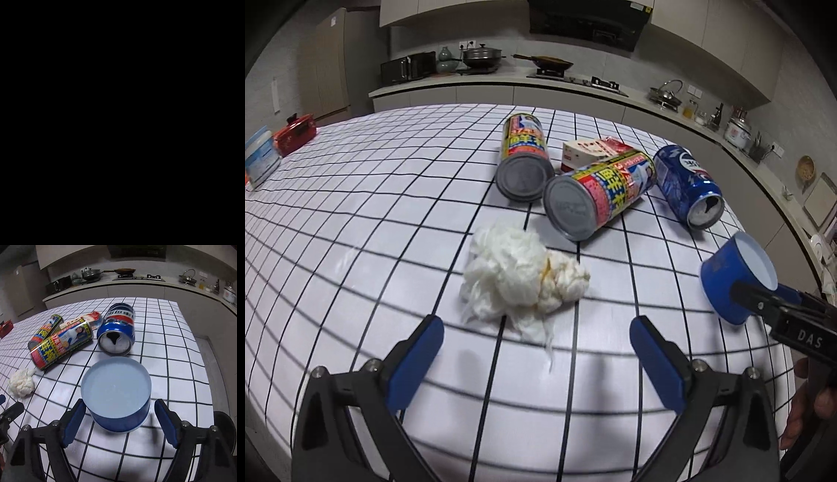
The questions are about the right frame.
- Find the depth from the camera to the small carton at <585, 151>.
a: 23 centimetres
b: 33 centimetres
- a
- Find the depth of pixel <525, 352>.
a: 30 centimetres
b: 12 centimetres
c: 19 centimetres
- b
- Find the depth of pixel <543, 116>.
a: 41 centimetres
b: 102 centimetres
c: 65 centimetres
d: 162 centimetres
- a
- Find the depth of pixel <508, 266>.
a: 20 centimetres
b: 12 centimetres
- b
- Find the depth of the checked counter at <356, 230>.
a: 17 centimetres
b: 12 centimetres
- a
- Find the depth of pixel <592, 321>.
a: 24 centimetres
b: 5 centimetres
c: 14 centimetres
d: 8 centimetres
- c
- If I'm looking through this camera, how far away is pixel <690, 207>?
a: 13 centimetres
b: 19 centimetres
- b
